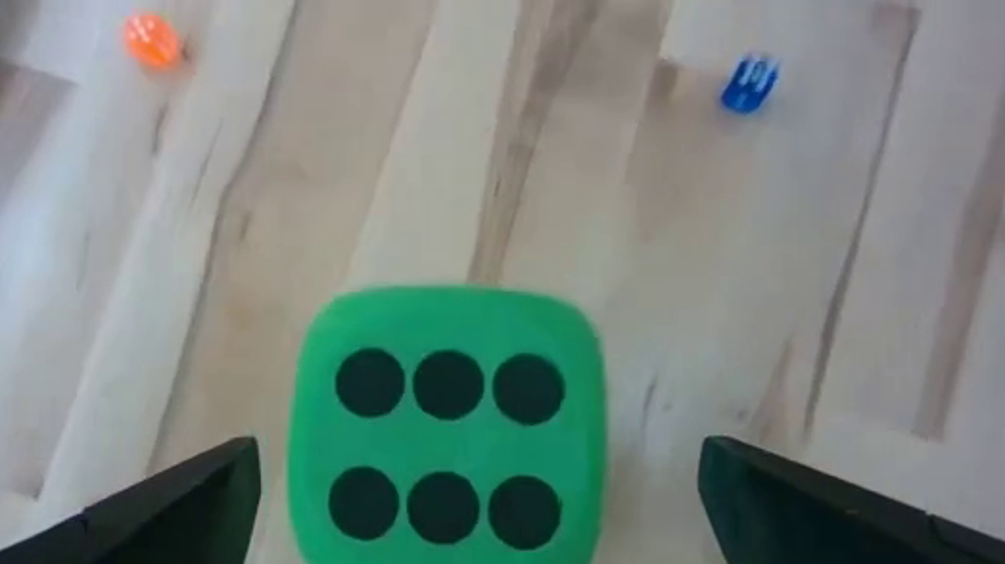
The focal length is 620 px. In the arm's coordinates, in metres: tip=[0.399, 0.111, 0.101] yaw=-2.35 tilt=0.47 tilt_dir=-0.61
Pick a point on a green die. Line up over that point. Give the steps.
Green die: pixel (445, 472)
Going straight down, the gripper lands at: (484, 449)
Error right in the picture ≈ -0.010 m
Error up in the picture ≈ -0.006 m
Picture right, in the arm's axes = (cos(yaw), sin(yaw)) = (cos(-2.35), sin(-2.35)) = (-0.703, -0.711)
Picture up, in the arm's axes = (-sin(yaw), cos(yaw)) = (0.711, -0.703)
Move = error right * picture right + error up * picture up = -0.010 * (-0.703, -0.711) + (-0.006) * (0.711, -0.703) = (0.003, 0.011) m
Target = tip + move = (0.399, 0.111) + (0.003, 0.011) = (0.402, 0.122) m
Length of the move = sqrt(0.003^2 + 0.011^2) = 0.011 m
Already lined up (within 0.02 m)? 0.011 < 0.02, so yes
